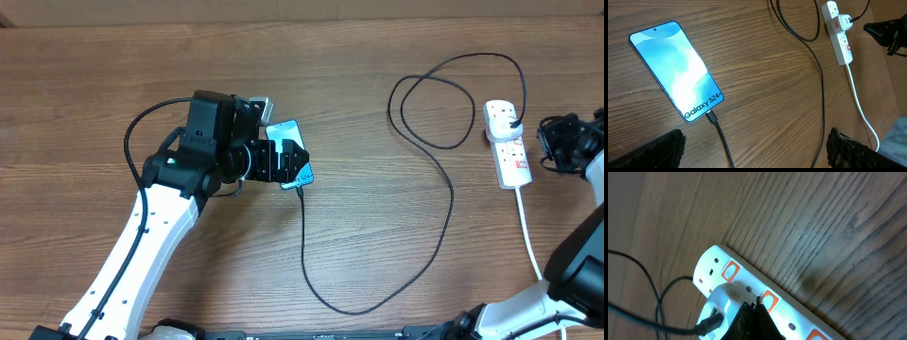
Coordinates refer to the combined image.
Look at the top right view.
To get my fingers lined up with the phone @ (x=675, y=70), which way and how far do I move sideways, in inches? 5.2 left
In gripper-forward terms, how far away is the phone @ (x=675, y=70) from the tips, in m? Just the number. 0.157
